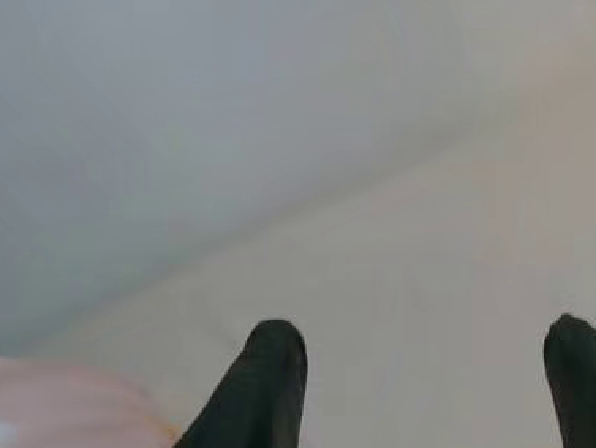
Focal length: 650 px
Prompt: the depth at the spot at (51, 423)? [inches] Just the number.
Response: 15.0

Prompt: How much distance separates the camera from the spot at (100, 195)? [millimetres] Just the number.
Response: 842

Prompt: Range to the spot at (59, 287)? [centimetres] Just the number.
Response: 85.1

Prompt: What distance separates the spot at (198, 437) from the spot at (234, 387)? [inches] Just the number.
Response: 0.4

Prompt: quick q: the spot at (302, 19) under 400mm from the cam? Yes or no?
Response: no

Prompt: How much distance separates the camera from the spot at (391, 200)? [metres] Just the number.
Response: 0.731

